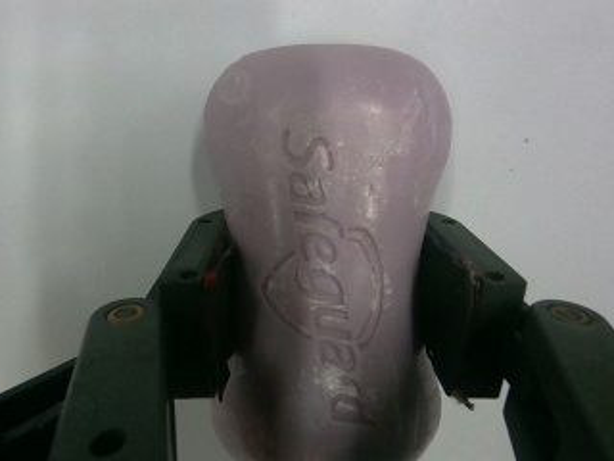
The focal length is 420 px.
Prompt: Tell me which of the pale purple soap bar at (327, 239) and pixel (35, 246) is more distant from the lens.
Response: pixel (35, 246)

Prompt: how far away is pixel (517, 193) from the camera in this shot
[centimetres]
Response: 10.9 cm

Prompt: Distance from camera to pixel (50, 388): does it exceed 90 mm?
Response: no

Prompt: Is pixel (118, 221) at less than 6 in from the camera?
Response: yes

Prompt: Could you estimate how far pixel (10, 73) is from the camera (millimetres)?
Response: 102 mm

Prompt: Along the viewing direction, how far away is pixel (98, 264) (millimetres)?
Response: 109 mm

